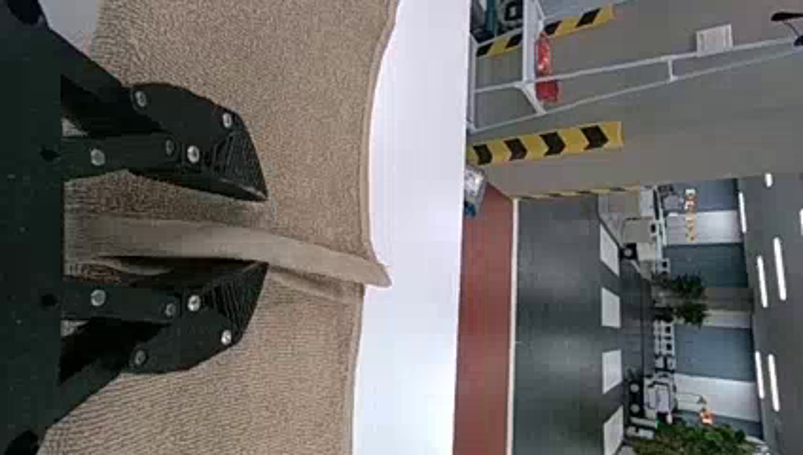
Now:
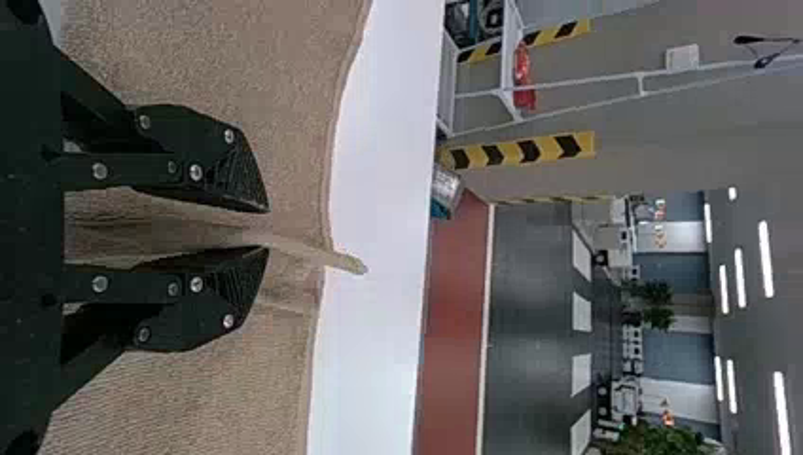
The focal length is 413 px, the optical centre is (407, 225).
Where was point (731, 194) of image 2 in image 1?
[768, 181]
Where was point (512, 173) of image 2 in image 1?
[536, 167]
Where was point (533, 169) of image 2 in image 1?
[557, 162]
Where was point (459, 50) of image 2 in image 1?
[478, 44]
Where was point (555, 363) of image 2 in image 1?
[586, 359]
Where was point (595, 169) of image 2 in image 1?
[623, 160]
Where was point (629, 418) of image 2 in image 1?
[664, 415]
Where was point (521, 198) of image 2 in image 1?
[546, 192]
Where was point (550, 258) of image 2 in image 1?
[576, 253]
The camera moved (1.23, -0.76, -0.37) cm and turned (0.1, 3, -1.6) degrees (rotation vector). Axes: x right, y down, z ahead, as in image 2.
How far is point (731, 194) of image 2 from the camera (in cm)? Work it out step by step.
Same point in image 1: (768, 181)
Lens distortion: small
Corrected for the turn = (768, 181) rotated by (-0.1, -3, 1.6) degrees = (732, 193)
Disparity in x = 732 - 731 = 1 px, too small to triangulate
Depth by eye ≈ 850.1 cm
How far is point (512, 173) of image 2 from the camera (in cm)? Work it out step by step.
Same point in image 1: (536, 167)
Lens distortion: small
Corrected for the turn = (536, 167) rotated by (-0.1, -3, 1.6) degrees = (514, 172)
Disparity in x = 514 - 512 = 2 px, too small to triangulate
Depth by eye ≈ 231.1 cm
